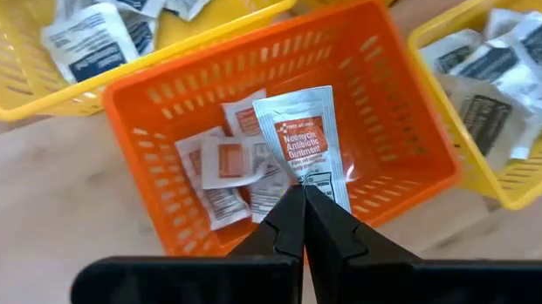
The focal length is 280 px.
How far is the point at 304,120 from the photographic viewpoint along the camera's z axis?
108 millimetres

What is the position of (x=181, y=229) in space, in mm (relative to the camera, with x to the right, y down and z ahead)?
(-44, 38, 140)

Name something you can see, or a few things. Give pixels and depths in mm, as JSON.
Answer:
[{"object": "white sachet", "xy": [298, 138], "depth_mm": 108}]

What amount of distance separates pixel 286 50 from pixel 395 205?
0.105 m

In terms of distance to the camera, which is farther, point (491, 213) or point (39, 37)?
point (491, 213)

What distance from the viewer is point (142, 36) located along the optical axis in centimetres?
17.8

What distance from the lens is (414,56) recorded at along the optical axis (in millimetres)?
152

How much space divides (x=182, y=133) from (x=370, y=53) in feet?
0.415

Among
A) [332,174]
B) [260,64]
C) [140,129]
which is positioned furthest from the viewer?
[260,64]

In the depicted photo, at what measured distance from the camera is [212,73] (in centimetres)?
15.3

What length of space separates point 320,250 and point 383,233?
0.144 meters

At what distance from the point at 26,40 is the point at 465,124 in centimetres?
26.0

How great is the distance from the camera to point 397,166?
7.17 inches

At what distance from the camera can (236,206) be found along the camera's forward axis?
0.584 feet

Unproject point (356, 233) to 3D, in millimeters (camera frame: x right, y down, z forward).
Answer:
(21, 20, 68)

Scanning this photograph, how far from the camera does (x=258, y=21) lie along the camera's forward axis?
0.476 ft

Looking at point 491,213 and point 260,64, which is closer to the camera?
point 260,64

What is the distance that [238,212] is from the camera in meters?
0.177
